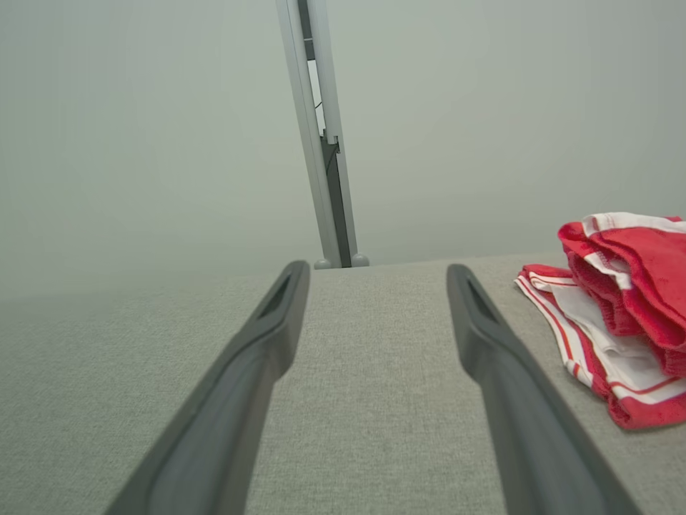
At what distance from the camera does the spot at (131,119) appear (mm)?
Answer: about 764mm
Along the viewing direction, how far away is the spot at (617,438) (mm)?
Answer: about 187mm
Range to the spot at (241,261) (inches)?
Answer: about 34.0in
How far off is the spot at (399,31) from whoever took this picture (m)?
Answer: about 0.651m
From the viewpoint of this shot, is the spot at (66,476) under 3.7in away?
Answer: nope
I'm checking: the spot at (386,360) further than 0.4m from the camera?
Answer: nope
